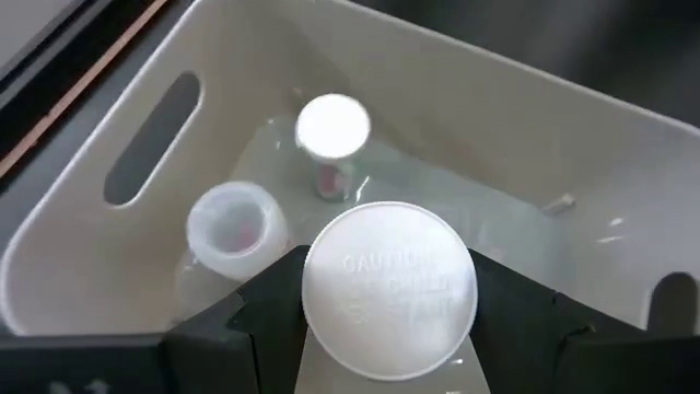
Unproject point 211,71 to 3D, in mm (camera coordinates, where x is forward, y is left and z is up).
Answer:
(138, 55, 50)

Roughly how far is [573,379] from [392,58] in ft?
0.39

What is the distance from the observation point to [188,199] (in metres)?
0.15

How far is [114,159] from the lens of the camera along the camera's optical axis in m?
0.12

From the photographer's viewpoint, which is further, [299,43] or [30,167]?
[30,167]

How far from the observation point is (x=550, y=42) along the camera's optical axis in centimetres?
22.6

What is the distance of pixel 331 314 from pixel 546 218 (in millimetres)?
139

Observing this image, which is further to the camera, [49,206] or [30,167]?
[30,167]

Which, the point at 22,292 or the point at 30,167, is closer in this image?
the point at 22,292

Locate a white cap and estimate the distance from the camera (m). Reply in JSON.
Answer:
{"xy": [333, 125], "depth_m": 0.131}

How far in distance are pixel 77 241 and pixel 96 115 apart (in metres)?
0.13

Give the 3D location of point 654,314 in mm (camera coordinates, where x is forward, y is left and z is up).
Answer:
(174, -149, -57)

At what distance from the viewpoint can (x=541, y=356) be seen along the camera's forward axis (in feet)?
0.21

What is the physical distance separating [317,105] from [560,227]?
0.14 meters

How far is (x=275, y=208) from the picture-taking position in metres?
0.12

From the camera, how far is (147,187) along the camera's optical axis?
0.13 metres

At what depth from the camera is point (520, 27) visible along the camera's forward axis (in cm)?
22.9

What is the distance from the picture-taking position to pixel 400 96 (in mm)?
153
